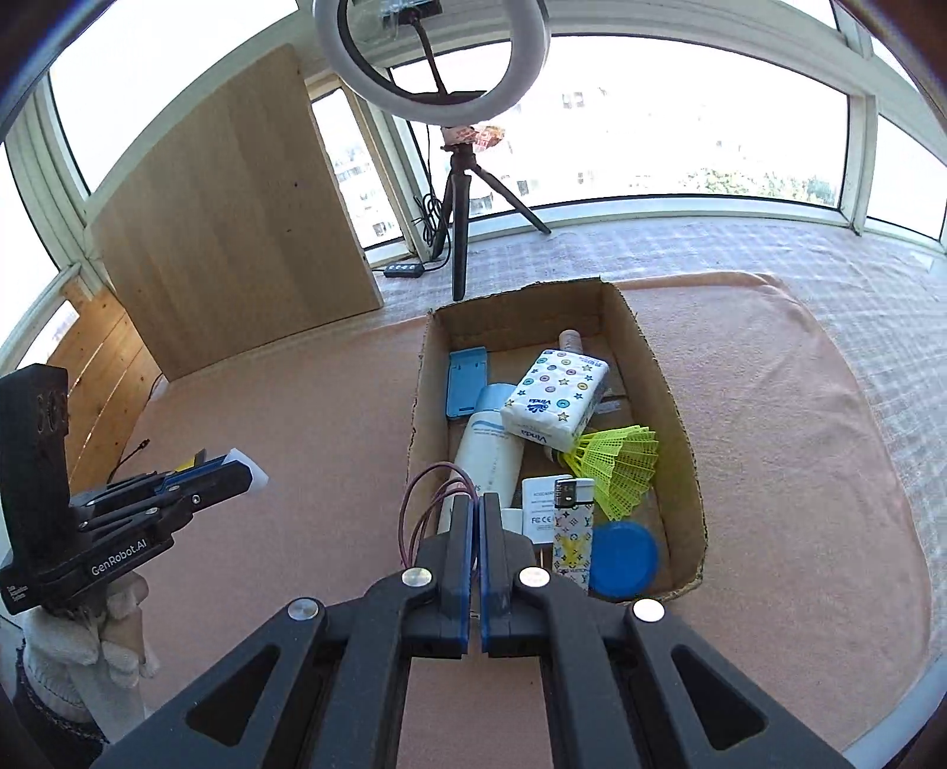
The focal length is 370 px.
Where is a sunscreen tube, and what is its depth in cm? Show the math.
Location: (489, 456)
Edges: (464, 431), (522, 451)
Apparent size = sqrt((522 - 464)^2 + (451 - 431)^2) = 61 px
Physical size: about 4.5 cm
Depth = focal length * physical size / apparent size = 370 * 4.5 / 61 = 27.3 cm
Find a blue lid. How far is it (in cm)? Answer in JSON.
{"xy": [625, 559], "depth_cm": 19.8}
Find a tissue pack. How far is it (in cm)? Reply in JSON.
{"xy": [557, 400], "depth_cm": 23.8}
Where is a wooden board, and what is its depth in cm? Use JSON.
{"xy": [237, 225], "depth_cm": 38.6}
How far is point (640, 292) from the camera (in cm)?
37.0
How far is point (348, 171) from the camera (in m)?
0.465
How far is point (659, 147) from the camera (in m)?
0.415
